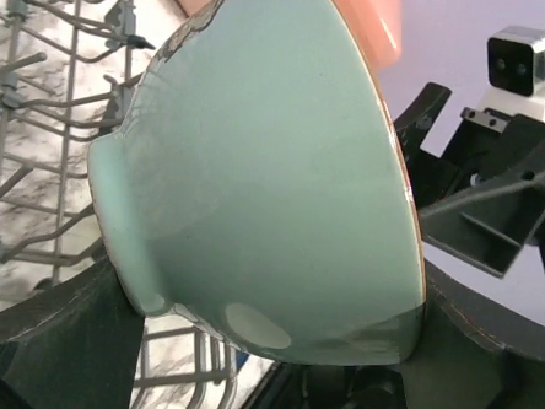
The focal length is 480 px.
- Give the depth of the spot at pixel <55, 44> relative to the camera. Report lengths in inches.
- 15.8 in
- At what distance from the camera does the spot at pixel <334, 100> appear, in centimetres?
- 9.2 cm
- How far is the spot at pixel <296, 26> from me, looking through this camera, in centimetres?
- 9.7 cm
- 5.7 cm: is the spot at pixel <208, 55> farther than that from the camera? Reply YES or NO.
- YES
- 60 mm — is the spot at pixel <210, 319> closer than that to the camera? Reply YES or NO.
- NO
